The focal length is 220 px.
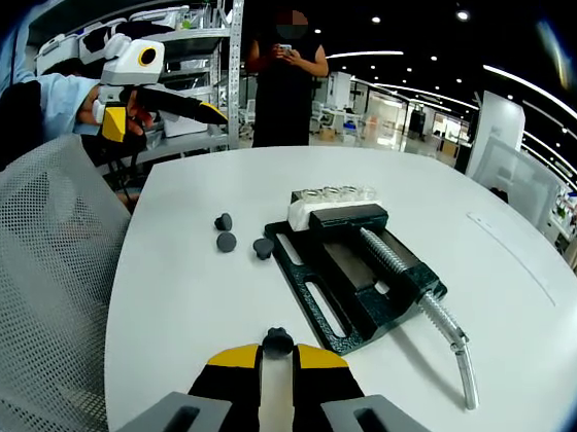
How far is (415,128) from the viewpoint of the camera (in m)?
5.013

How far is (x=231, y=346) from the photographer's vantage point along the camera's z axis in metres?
0.116

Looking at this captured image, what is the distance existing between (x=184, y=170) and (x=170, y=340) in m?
0.361

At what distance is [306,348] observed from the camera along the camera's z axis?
0.099 metres

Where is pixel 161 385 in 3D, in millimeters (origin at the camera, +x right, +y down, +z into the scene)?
(-75, 98, 82)

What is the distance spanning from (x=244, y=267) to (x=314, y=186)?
203mm

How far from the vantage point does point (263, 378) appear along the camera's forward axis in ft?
0.326

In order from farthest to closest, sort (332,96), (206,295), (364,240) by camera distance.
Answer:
(332,96) > (364,240) > (206,295)

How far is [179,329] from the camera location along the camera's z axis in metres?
0.119

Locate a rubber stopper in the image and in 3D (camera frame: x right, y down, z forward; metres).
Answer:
(276,339), at (-0.006, 0.072, 0.112)

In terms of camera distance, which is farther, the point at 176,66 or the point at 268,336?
the point at 176,66

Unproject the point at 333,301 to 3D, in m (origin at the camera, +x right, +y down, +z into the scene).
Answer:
(0.033, 0.062, 0.147)

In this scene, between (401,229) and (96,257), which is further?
(401,229)

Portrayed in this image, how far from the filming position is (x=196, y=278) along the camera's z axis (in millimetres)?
162

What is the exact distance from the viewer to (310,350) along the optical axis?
0.097 m

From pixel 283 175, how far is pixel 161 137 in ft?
3.419

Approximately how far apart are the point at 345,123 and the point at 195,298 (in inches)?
199.07

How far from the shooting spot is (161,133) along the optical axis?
1.092m
